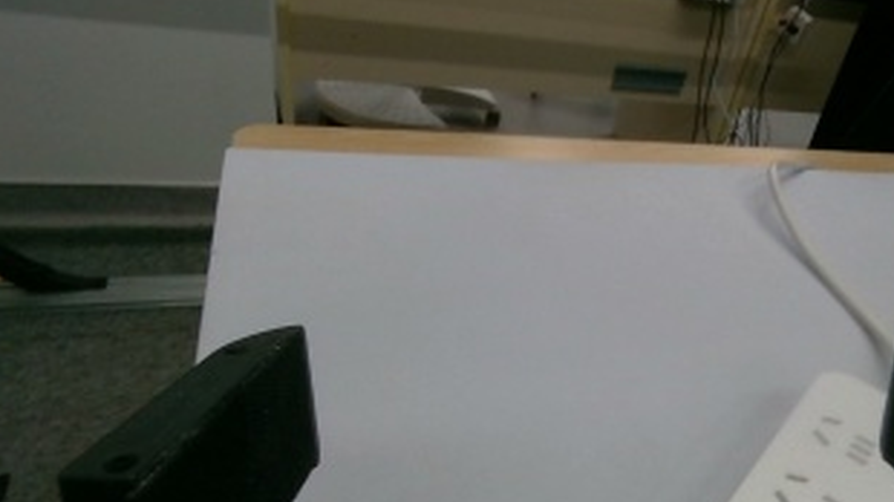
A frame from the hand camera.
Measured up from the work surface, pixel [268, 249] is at 0.0 centimeters.
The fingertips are 12.2 centimeters off the work surface.
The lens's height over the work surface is 19.2 centimeters.
